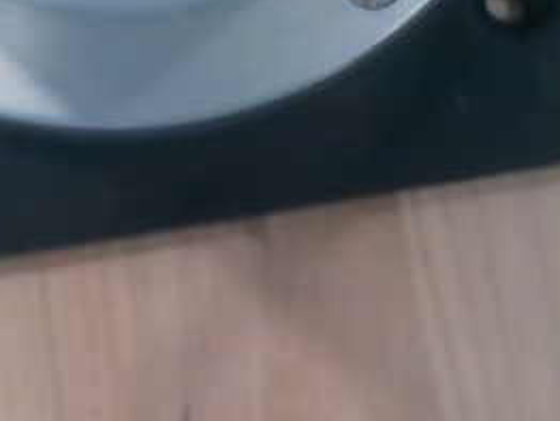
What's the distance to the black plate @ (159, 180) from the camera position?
~163 millimeters
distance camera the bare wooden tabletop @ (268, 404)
~179 millimeters
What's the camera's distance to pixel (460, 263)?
~185 millimeters
